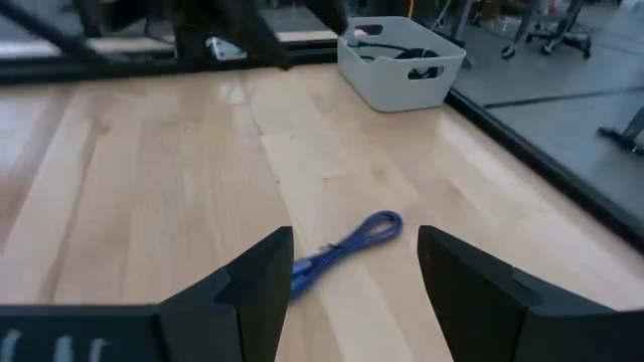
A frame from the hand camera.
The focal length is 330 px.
The white bin at (394, 94) sits on which side of the fingers, left or right?
right
Give the along-axis distance from the fingertip plane to the white bin at (394, 94). Give it in centimeters. Leave out the unit.
37.5
In the gripper frame, how far must I translate up or down so I'm aligned with the white bin at (394, 94) in centimeters? Leave out the unit. Use signs: + is up.
+1.2
